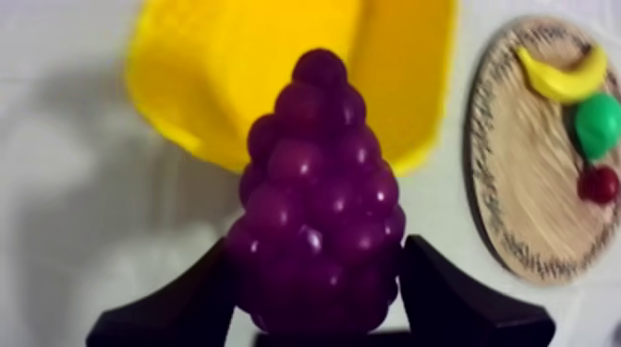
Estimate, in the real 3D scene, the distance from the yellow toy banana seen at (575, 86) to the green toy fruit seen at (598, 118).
46 mm
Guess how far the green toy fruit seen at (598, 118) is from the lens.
305 mm
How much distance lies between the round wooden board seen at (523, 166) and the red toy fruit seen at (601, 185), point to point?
120 mm
